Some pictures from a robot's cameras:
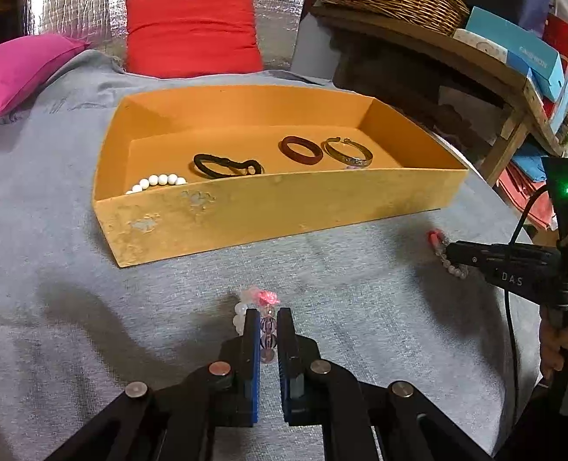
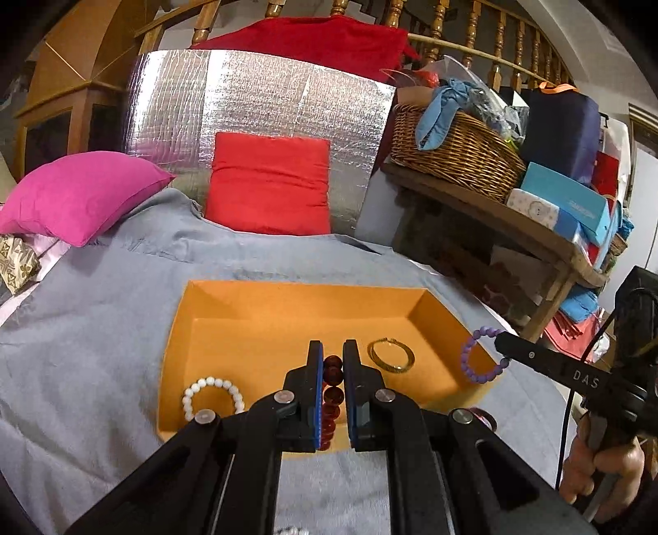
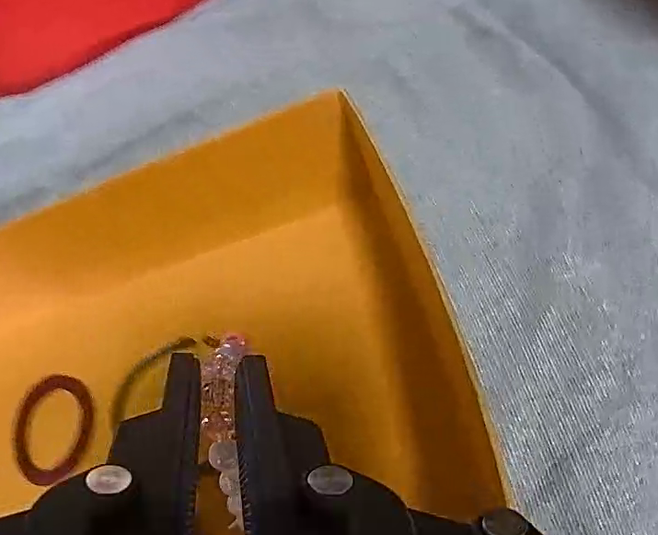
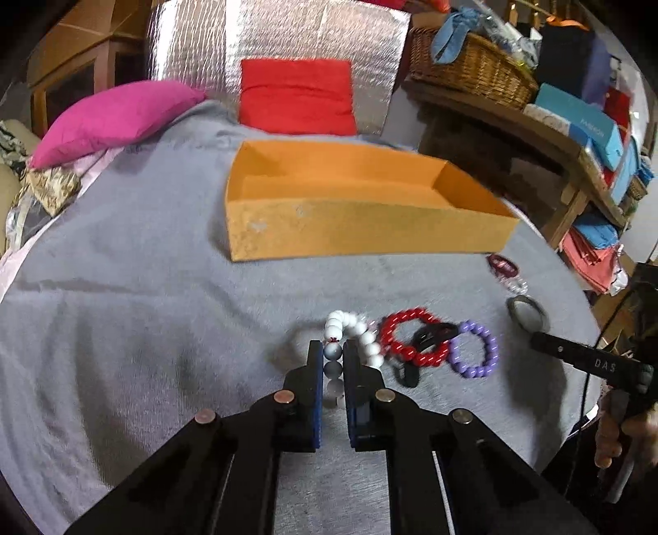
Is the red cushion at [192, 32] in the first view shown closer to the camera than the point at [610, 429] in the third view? no
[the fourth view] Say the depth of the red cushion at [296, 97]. 26.0 inches
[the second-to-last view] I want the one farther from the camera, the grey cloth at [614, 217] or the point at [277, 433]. the grey cloth at [614, 217]
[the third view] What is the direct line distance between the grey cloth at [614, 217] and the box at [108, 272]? 9.3 inches
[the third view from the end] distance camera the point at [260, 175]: 28.3 inches
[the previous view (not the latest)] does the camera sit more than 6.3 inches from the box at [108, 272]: yes
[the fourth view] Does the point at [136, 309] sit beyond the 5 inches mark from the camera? yes
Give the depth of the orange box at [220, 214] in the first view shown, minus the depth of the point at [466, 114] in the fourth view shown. -16.4 inches
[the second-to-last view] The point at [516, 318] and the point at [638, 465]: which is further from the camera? the point at [516, 318]
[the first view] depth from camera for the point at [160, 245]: 6.3 inches
